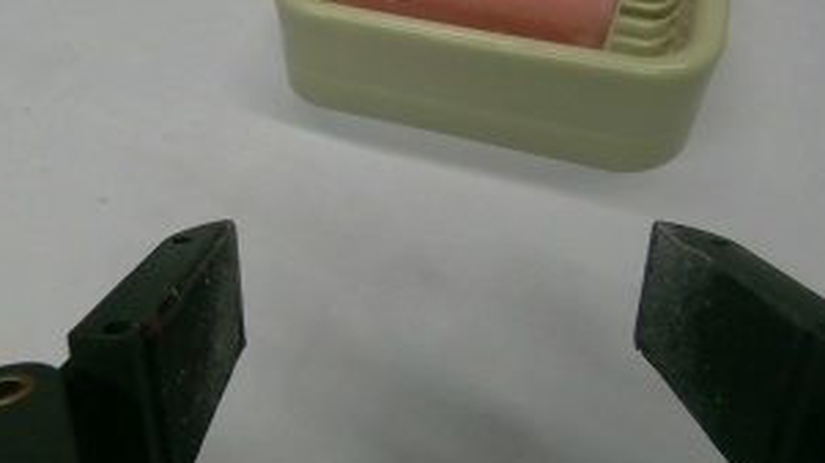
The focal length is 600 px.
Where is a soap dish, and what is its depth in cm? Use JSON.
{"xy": [590, 108], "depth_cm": 15.2}
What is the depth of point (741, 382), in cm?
7.7
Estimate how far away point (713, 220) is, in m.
0.155
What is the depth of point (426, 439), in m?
0.129
